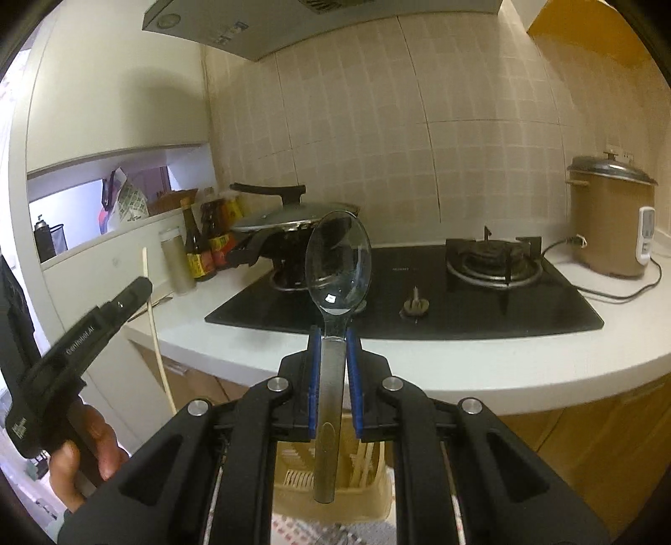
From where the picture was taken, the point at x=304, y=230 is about eighteen inches away.
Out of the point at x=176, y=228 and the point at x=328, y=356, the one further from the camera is the point at x=176, y=228.
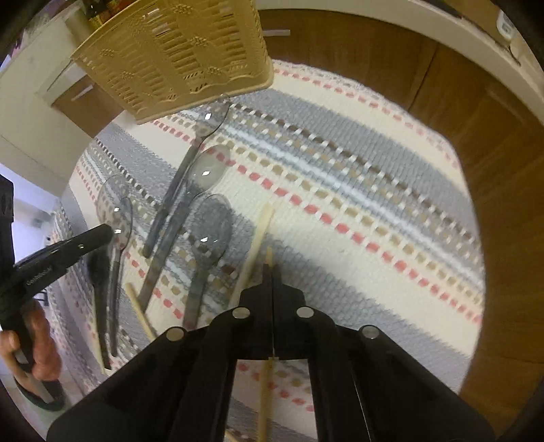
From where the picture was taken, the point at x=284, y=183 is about five inches away.
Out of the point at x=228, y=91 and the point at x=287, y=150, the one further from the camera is the point at x=228, y=91.
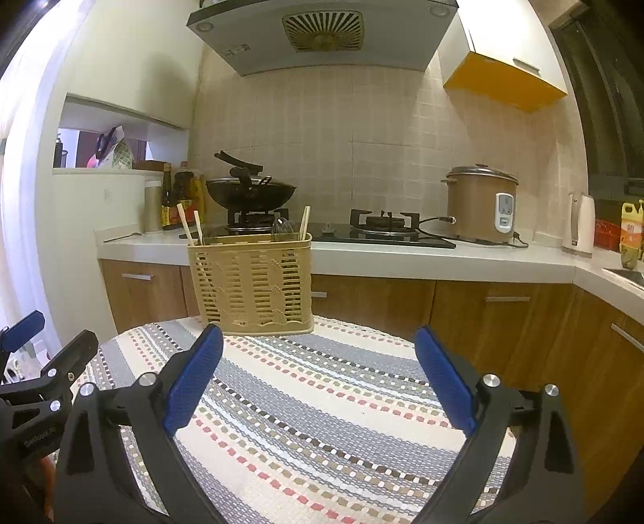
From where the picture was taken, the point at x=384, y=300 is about twenty inches away.
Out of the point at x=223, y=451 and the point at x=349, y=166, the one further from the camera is the point at x=349, y=166.
